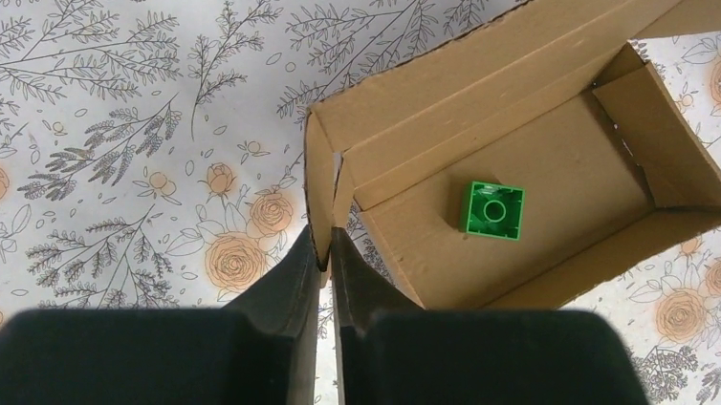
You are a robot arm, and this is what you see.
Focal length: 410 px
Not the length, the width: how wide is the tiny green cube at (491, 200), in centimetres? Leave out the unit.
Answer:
3.7
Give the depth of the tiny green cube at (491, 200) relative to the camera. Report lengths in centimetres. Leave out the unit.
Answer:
25.5
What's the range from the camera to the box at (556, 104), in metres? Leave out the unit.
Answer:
0.269
